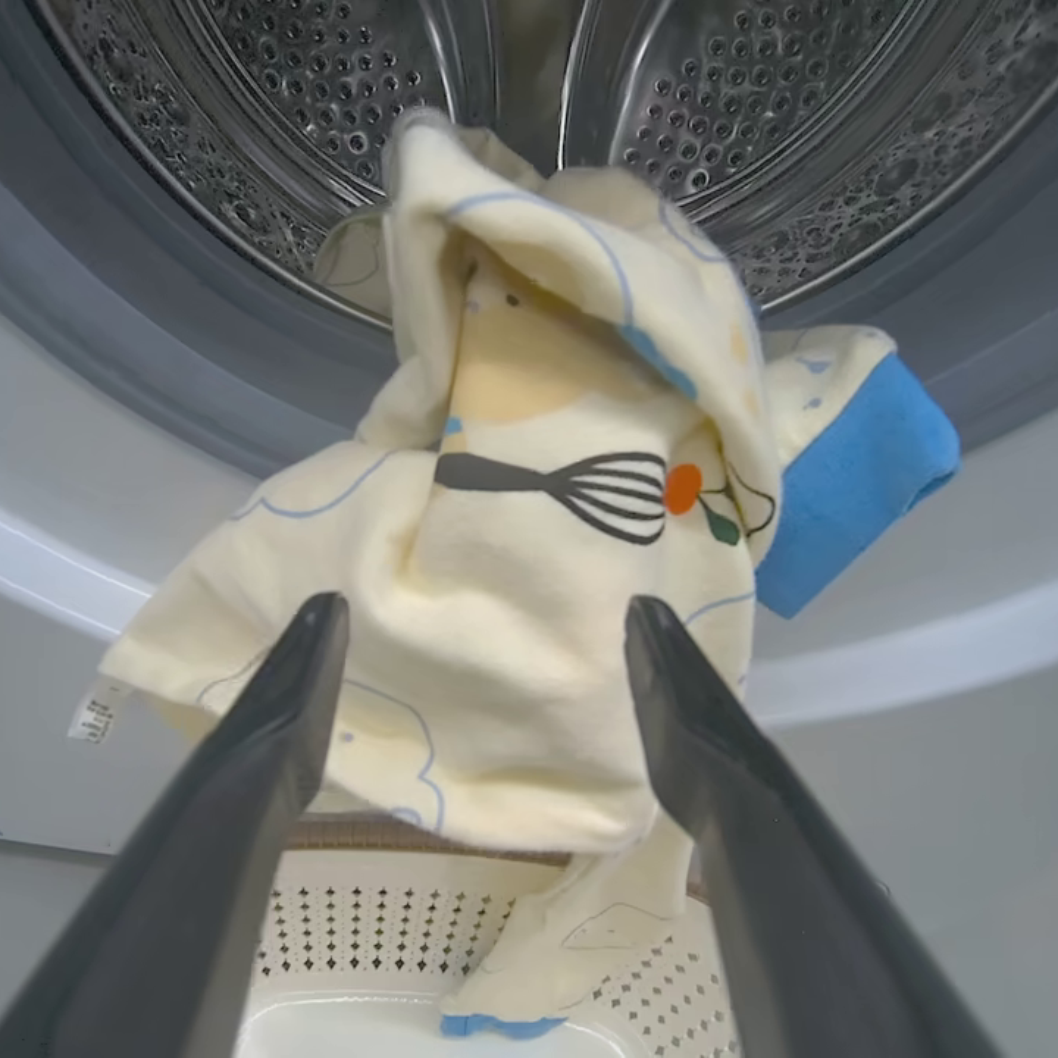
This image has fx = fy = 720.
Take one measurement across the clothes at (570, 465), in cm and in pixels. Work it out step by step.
True size ≈ 15.3 cm
Edges: (356, 807), (711, 241)
Size in the image = sqrt((711 - 356)^2 + (807 - 241)^2) = 668 px
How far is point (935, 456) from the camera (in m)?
0.159
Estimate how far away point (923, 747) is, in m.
0.250
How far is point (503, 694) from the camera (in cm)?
14.9
